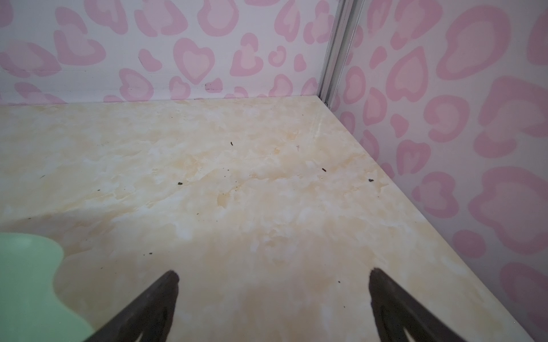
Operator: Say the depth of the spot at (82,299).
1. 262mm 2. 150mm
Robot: 2.
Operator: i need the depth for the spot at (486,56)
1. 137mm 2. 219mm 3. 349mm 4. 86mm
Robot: 2.
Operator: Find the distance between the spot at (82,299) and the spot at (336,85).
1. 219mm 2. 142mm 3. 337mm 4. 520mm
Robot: 4.
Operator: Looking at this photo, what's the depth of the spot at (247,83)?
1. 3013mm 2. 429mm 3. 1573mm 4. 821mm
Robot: 2.
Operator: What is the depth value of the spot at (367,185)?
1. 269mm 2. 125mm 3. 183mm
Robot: 1.
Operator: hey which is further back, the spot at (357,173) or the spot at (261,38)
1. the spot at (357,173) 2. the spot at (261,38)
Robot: 2.
